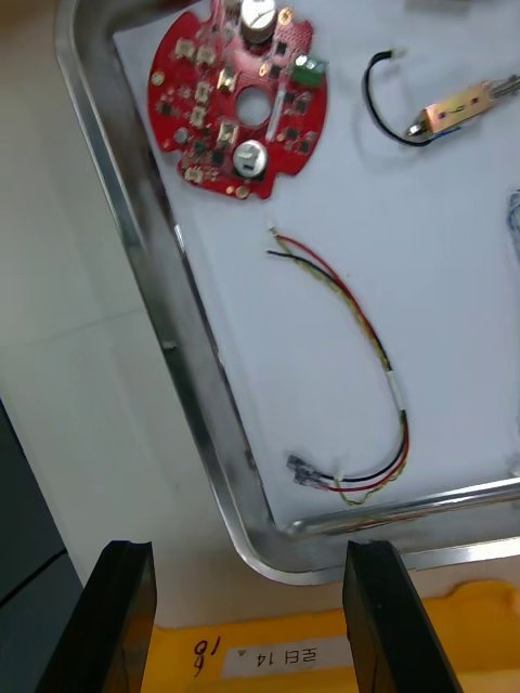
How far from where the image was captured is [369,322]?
23.9 centimetres

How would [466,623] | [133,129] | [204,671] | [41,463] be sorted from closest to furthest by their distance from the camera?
[133,129], [466,623], [204,671], [41,463]

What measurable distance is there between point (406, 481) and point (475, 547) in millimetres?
48

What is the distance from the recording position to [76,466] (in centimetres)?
29.9

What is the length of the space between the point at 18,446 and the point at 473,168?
333 millimetres

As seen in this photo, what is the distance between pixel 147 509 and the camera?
297 millimetres

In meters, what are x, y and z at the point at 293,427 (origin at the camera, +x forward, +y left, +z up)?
(0.261, -0.026, -0.049)

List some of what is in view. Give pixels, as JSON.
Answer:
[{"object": "short black cable", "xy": [367, 94]}]

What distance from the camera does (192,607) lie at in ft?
1.023

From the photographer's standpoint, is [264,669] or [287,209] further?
[264,669]

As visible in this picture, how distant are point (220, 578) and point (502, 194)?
297mm

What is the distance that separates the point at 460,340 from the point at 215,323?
13.8cm

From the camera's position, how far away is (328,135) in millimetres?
220

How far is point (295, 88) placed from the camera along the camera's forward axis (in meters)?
0.211

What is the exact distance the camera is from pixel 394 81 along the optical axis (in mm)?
210

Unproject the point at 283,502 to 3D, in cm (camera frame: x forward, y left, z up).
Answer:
(27.4, -2.1, -10.1)

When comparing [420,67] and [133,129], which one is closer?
[420,67]

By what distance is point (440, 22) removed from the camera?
201 mm
